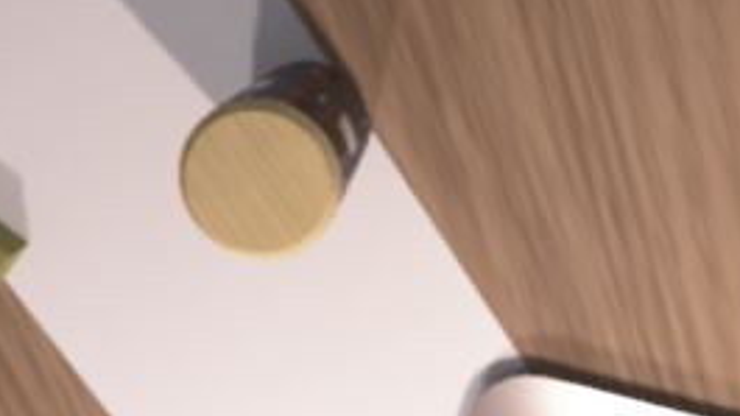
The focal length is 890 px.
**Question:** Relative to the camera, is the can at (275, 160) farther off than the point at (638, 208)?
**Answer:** no

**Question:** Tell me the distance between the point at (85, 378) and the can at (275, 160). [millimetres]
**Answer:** 252 millimetres

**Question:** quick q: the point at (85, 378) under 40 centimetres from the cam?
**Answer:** no

